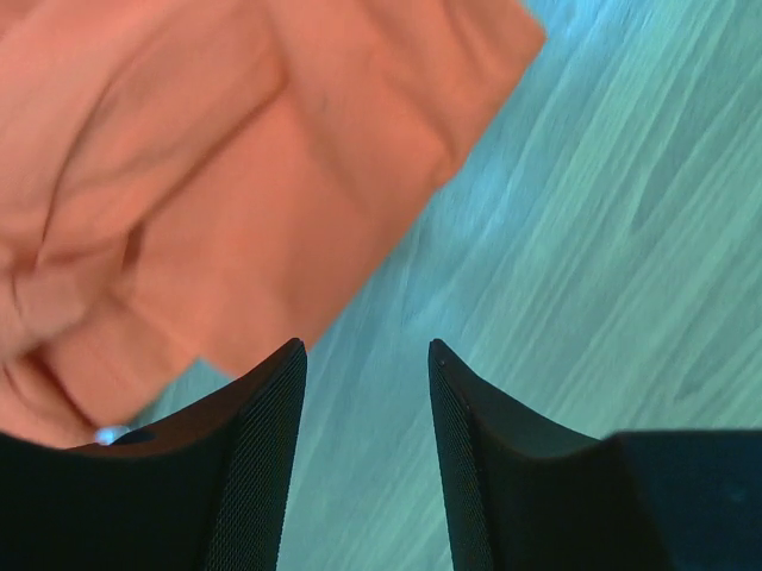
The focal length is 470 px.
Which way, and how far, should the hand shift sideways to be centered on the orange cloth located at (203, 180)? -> Left by 0.058 m.
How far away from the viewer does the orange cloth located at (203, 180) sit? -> About 0.163 m.
